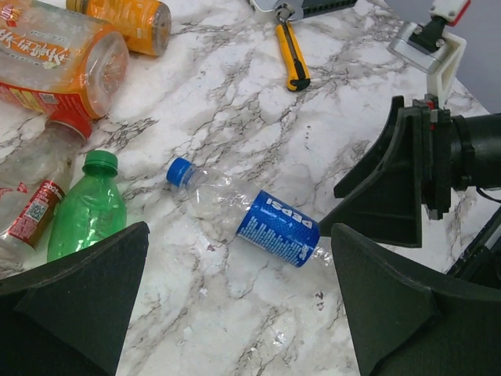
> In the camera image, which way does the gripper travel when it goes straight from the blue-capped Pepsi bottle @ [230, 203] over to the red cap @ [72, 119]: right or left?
left
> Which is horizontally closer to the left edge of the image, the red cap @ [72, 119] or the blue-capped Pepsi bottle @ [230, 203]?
the red cap
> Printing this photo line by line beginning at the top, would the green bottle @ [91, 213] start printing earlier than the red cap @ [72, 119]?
no
